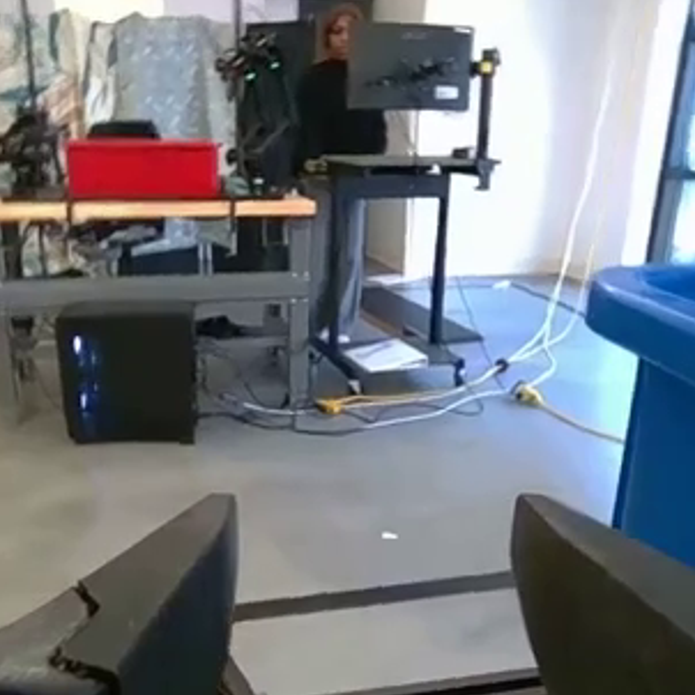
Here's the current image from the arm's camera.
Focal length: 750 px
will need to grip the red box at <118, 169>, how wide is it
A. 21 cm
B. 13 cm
A
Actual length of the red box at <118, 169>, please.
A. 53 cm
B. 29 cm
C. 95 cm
A
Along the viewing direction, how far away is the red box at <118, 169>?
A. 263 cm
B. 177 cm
A
